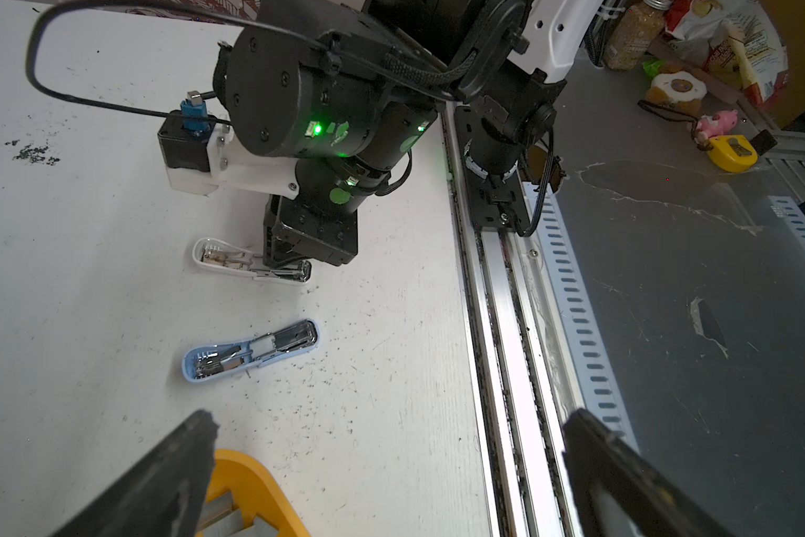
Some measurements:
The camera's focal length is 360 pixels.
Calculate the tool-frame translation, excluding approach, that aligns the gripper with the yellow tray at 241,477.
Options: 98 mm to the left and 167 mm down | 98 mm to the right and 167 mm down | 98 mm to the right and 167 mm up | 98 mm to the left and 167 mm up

98 mm to the left and 167 mm down

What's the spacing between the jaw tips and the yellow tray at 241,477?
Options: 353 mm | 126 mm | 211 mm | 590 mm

211 mm

